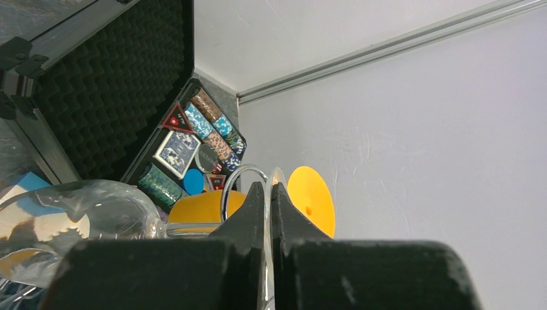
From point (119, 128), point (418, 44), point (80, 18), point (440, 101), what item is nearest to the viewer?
point (80, 18)

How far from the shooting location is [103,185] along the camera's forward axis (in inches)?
6.85

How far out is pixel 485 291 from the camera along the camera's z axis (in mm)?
477

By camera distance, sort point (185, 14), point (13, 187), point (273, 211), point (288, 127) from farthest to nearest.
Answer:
point (288, 127)
point (185, 14)
point (13, 187)
point (273, 211)

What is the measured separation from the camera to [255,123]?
804 millimetres

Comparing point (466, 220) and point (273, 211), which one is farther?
point (466, 220)

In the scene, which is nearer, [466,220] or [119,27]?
[119,27]

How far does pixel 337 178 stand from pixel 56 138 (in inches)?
21.08

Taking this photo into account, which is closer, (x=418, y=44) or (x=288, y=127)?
(x=418, y=44)

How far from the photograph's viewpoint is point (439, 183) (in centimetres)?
54.5

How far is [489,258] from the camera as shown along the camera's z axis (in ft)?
1.585

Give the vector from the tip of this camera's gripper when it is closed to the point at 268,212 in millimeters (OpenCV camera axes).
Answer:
(0, 4, -47)

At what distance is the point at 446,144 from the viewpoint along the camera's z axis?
0.551m

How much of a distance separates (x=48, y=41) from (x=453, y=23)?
2.245 feet

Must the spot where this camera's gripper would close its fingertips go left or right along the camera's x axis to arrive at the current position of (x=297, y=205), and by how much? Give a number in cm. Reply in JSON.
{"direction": "right", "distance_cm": 2.2}

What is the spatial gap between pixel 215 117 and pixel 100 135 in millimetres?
263

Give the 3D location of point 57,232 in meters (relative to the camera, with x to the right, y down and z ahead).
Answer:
(-0.119, 0.042, 0.153)

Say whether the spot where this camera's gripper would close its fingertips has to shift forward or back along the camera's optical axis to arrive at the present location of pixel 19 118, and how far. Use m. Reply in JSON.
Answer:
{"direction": "forward", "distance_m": 0.080}

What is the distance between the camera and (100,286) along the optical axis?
3.1 centimetres

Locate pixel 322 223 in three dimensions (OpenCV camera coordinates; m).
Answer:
(0.044, 0.060, 0.245)

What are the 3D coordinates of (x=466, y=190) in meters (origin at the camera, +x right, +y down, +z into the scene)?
(0.366, 0.066, 0.520)

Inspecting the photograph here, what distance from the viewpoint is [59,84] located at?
0.839 ft

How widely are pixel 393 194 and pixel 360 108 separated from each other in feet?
0.689

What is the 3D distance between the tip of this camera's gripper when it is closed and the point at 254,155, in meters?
0.634

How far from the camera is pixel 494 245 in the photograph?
19.02 inches

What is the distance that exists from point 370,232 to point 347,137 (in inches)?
8.62

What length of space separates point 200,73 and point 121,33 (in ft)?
1.220
